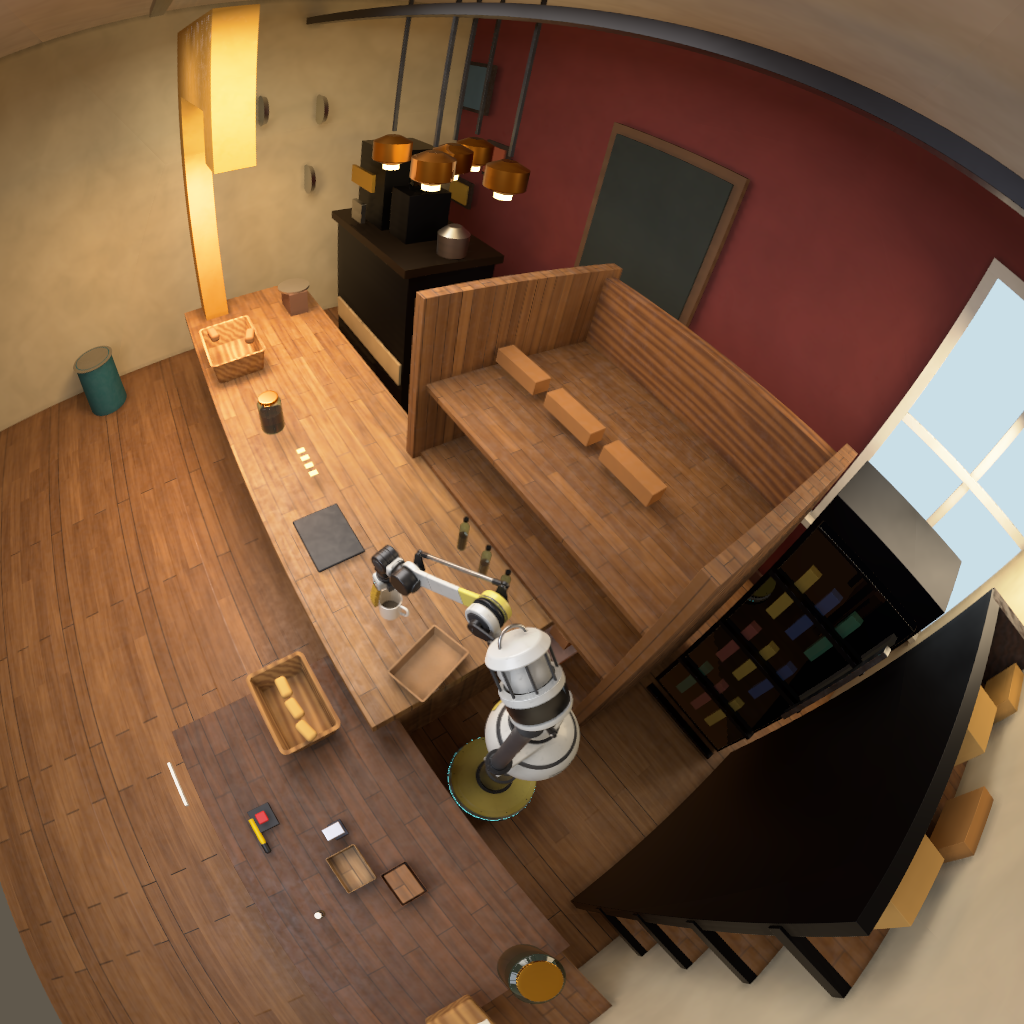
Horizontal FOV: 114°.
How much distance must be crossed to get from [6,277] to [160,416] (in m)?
2.102

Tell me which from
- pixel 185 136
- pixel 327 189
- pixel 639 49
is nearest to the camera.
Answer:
pixel 185 136

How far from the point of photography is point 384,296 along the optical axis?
12.099 feet

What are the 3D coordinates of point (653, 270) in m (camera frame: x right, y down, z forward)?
(1.041, -1.776, 3.401)

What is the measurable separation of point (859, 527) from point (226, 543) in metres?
3.711

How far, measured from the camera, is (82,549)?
9.524ft

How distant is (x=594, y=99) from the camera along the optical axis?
3.104m

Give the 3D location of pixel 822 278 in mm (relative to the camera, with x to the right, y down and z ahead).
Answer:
(1889, -1420, 2509)

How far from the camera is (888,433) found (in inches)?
96.82

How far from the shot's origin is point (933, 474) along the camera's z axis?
2303 millimetres

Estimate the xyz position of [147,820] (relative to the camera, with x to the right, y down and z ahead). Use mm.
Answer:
(-2045, 1731, 2003)

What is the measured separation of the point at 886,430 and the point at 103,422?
6.141 m

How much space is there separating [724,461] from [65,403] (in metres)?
5.762

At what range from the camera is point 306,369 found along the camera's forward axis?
3001 mm

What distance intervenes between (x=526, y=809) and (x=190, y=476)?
11.176ft

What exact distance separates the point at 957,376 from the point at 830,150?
1478 mm

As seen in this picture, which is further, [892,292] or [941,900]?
[892,292]

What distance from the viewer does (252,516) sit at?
341.4 cm

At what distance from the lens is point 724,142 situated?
2553 mm

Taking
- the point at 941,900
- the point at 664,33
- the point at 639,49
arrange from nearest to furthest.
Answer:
the point at 941,900 → the point at 664,33 → the point at 639,49

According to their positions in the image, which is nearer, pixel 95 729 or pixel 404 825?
pixel 404 825

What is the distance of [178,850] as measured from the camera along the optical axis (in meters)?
1.960

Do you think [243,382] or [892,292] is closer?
[892,292]
